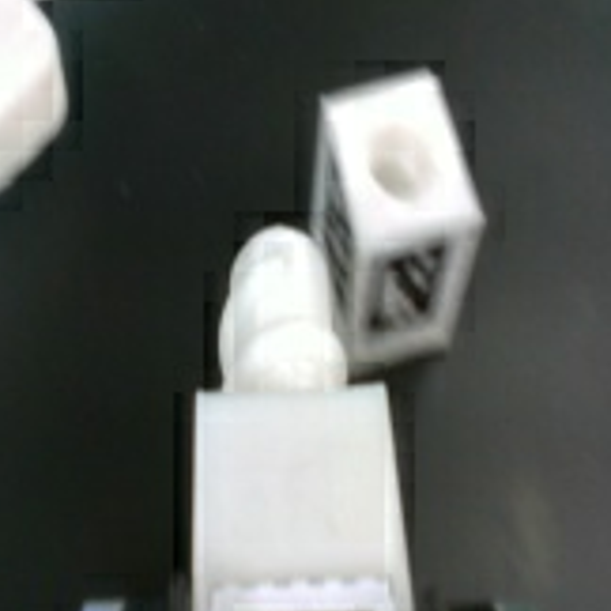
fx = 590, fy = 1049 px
Work out how far the spot at pixel 484,190 is from the camera's viewpoint. Roughly is fine. Answer: 19 cm
Distance of the spot at pixel 179,235 from the lens? Roughly is fine. Answer: 17 cm
Tell me the distance between the spot at pixel 503,145 and the spot at pixel 130,235. Roughly is fine. Answer: 12 cm
Please give distance of the spot at pixel 145,54 from the spot at pixel 484,190. Roughly is fine. Answer: 11 cm
Find out if the spot at pixel 401,194 is farther than 30 cm from the camera
(Y/N) Answer: N
how far past the spot at pixel 130,235 is the spot at pixel 145,54, depth-wise
Roughly is fine. Answer: 3 cm
So is the spot at pixel 43,201 further from the camera than 9 cm, would you say? (Y/N) Answer: Y
Range to the spot at pixel 503,145? Roughly is fine. Answer: 20 cm
